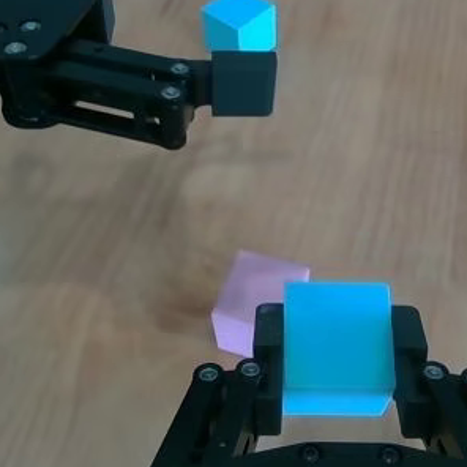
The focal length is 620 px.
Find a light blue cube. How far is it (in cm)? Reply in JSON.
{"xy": [239, 18], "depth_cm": 34.4}
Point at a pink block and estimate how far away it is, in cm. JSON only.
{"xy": [256, 278], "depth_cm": 23.8}
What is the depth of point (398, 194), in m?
0.30
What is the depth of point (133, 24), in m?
0.39
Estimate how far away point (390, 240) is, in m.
0.29
